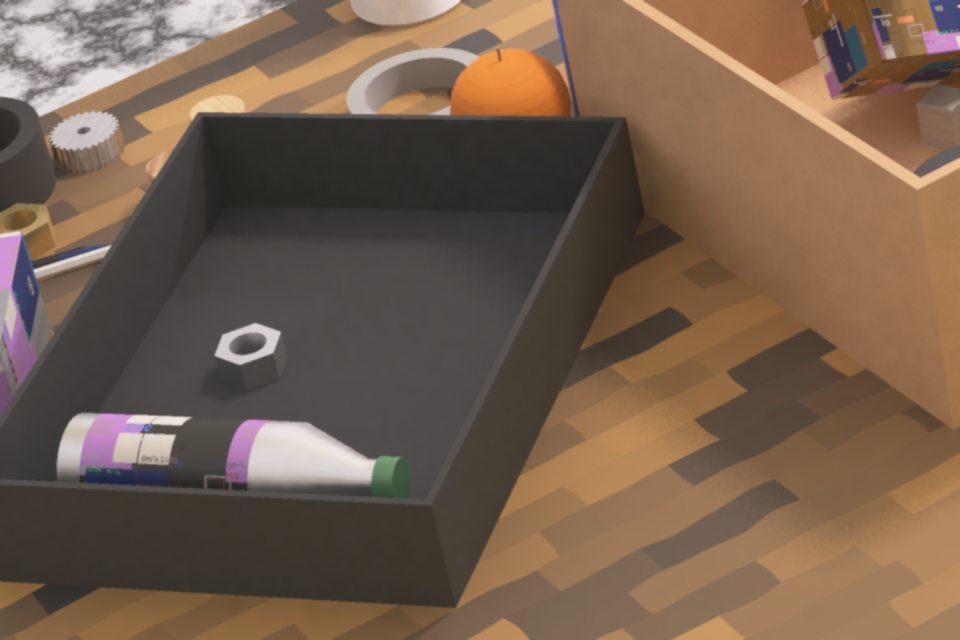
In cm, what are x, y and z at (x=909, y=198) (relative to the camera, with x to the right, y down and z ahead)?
(24.3, -6.9, 228.9)

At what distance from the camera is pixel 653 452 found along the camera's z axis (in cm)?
240.7

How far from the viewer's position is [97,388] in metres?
2.544

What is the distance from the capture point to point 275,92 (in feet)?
9.307

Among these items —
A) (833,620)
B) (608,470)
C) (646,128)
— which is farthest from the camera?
(646,128)

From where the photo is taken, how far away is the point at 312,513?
231.0 centimetres

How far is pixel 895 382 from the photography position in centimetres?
241.1

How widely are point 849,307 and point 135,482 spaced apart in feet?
1.439

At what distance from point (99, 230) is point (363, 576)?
49.1 cm

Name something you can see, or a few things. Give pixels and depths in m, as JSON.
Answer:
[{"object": "bottle", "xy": [222, 456], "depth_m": 2.375}, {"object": "nut", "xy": [30, 226], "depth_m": 2.711}]

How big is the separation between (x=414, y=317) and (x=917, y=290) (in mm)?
377

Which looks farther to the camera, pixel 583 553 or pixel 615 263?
pixel 615 263

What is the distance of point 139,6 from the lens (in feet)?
14.895

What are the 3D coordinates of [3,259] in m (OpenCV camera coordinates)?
(-0.303, -0.038, 2.572)

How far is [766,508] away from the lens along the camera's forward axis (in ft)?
7.684

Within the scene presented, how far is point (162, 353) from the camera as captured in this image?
2.587m

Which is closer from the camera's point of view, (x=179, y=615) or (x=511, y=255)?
(x=179, y=615)

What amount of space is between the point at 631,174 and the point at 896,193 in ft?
1.065
